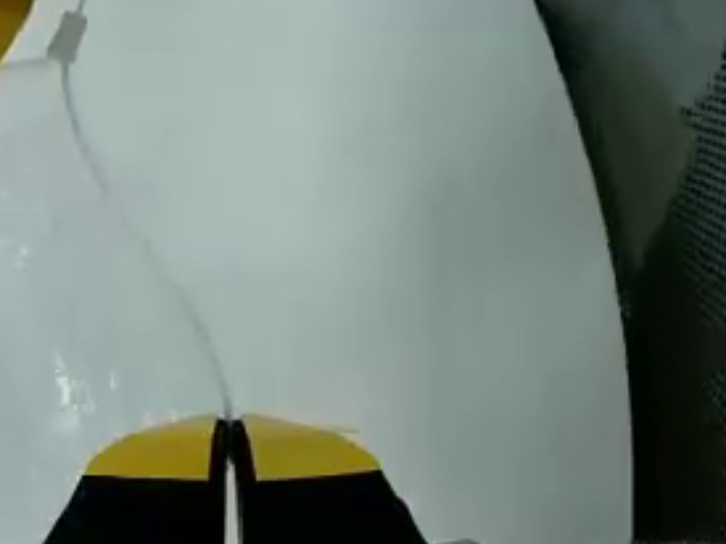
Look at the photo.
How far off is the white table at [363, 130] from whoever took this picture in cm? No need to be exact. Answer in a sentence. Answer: Along the camera's viewing axis, the white table at [363, 130] is 27 centimeters out.
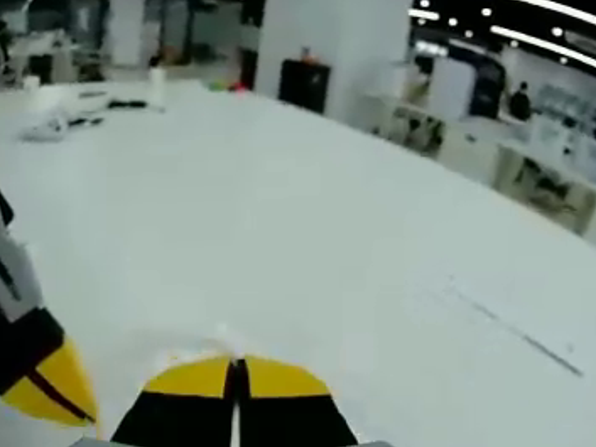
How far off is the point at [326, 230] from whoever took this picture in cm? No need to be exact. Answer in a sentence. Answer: Along the camera's viewing axis, the point at [326, 230] is 57 centimeters out.
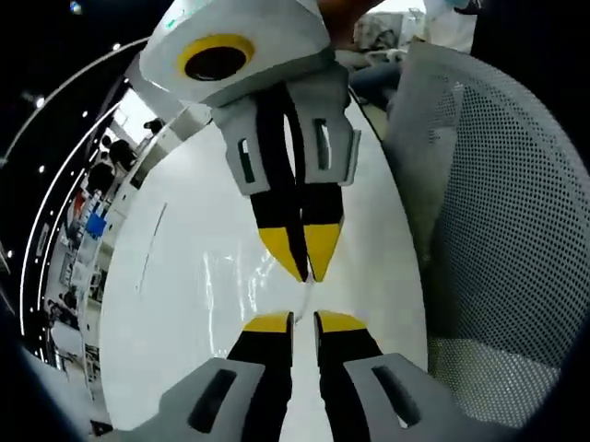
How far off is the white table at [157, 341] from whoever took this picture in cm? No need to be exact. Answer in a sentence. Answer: Along the camera's viewing axis, the white table at [157, 341] is 25 centimeters out.
